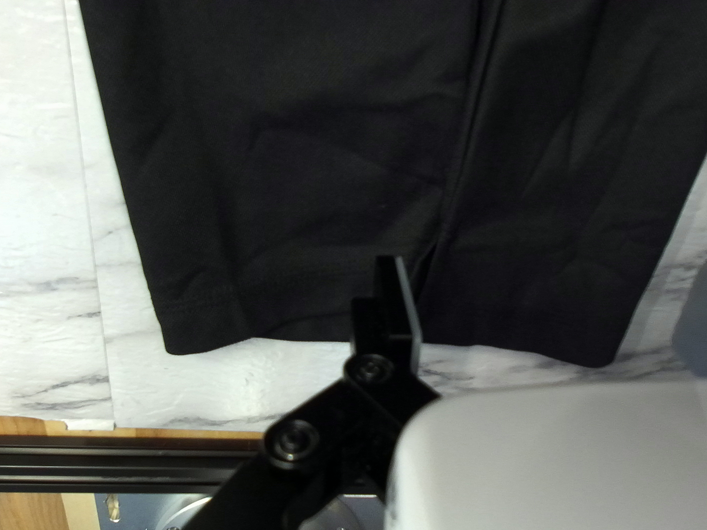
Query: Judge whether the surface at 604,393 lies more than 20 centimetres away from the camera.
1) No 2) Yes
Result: 1)
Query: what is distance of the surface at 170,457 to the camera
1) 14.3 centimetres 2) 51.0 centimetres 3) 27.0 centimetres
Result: 3)
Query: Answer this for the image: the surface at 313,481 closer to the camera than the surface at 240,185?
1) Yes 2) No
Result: 1)
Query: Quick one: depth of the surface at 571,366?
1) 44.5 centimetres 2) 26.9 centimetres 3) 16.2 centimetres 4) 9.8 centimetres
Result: 2)
